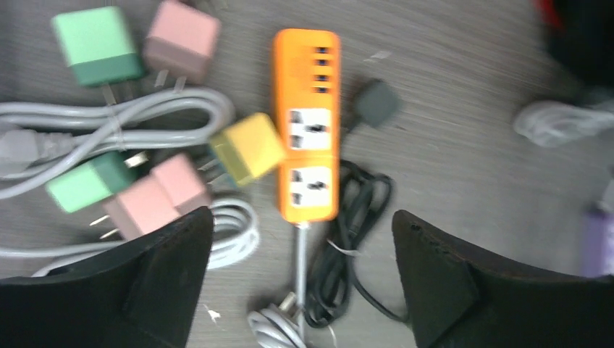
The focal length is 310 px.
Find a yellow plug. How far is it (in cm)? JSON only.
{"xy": [250, 147], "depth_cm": 23.2}
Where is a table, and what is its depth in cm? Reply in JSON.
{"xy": [463, 130], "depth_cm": 34.4}
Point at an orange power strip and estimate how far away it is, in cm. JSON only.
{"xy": [306, 123], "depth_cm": 25.6}
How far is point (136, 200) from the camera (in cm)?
22.9
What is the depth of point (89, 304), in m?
0.06
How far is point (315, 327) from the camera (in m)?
0.31
